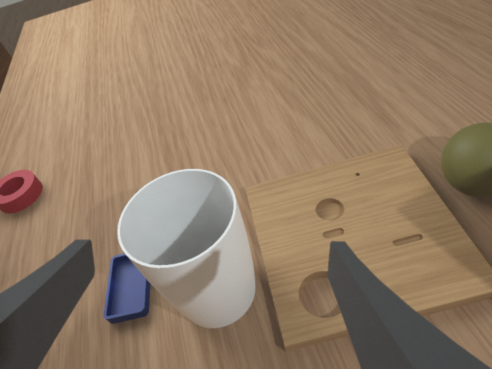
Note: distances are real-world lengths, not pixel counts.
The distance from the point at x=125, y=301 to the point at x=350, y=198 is 23.2 cm.
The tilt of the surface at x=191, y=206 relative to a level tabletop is 88°.
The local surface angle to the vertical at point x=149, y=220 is 1°.
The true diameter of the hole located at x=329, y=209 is 2.7 cm.
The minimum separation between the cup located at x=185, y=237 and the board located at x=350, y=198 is 1.0 cm.
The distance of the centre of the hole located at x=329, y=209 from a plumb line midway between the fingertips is 16.1 cm.
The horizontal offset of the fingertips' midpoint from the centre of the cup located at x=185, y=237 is 9.7 cm.
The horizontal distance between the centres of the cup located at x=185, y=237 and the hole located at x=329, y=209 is 12.8 cm.
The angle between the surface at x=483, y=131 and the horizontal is 10°.
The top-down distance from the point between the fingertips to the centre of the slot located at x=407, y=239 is 16.0 cm.
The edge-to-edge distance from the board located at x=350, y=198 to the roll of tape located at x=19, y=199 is 27.0 cm.
